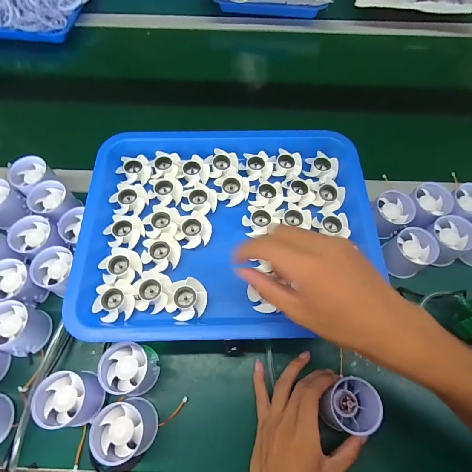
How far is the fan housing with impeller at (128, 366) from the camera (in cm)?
33.7
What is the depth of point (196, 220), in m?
0.341
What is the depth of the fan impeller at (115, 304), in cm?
31.9
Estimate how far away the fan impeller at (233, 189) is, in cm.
38.1
